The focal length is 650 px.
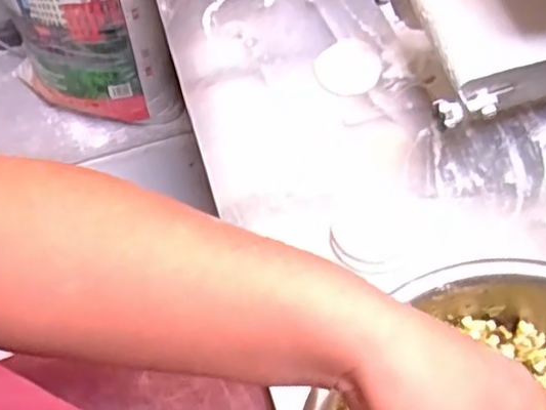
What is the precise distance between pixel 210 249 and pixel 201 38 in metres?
0.499

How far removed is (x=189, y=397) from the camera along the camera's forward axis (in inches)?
20.50

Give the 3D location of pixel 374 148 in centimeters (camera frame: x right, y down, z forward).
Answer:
(10.5, -5.9, 67.0)

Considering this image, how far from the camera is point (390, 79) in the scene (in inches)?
27.98

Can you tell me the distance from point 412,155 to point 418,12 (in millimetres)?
141

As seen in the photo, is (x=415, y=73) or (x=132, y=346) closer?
(x=132, y=346)

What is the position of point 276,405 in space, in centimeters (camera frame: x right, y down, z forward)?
(0.3, 18.6, 60.3)

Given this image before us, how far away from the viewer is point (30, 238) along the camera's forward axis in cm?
30.1

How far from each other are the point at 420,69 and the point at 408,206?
0.166 metres

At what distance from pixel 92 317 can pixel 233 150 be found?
39.4cm

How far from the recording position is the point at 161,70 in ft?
4.945

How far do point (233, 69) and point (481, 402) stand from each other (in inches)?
20.48

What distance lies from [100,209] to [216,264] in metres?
0.062

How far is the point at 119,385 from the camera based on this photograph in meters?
0.493

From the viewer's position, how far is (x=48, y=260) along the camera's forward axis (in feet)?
0.983

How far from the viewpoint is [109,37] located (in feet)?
4.578

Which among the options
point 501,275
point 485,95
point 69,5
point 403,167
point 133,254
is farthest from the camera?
point 69,5

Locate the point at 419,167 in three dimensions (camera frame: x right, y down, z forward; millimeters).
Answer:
(150, -38, 659)

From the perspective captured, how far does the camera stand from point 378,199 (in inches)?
25.70

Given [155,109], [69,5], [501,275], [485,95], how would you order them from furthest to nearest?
[155,109] → [69,5] → [485,95] → [501,275]

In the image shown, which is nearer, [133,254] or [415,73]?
[133,254]

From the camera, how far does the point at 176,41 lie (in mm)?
748

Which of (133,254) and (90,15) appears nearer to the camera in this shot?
(133,254)
